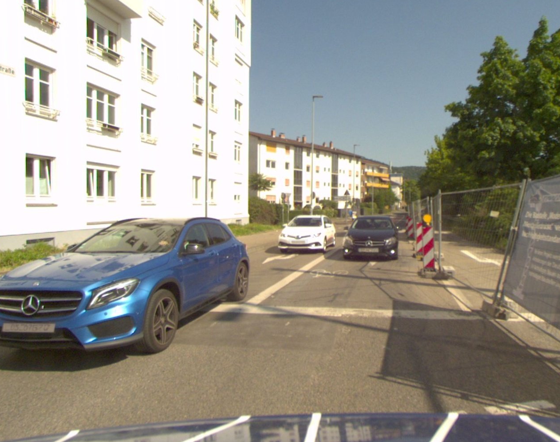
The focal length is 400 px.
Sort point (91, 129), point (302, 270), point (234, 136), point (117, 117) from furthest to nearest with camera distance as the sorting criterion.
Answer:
point (234, 136)
point (117, 117)
point (91, 129)
point (302, 270)

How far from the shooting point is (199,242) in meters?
6.29

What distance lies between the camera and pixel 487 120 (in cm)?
1942

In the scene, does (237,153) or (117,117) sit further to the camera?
(237,153)

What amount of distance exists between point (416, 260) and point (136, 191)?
11.7 metres

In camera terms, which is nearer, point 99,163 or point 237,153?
point 99,163

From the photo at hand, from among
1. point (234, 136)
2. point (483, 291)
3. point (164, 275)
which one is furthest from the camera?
point (234, 136)

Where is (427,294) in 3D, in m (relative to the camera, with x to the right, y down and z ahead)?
(3.11, 1.54, 8.24)

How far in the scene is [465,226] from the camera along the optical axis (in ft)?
90.1

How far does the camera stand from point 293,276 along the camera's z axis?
10.5m

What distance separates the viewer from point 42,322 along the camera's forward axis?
3998 millimetres

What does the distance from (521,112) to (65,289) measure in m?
21.8

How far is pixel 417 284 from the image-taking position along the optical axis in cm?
934

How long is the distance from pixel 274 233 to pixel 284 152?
44.0m

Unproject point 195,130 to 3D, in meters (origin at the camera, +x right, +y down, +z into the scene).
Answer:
(-4.48, -4.92, 22.41)

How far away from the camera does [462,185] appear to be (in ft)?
100

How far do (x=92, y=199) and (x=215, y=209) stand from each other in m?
8.24

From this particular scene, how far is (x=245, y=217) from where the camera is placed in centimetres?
2921

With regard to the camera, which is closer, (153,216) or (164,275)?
(164,275)

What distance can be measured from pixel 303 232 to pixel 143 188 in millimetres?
7773

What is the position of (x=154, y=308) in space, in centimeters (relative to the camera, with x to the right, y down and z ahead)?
(-134, 95, 455)

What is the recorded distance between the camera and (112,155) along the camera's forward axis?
52.9 feet

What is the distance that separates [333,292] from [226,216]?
59.9ft
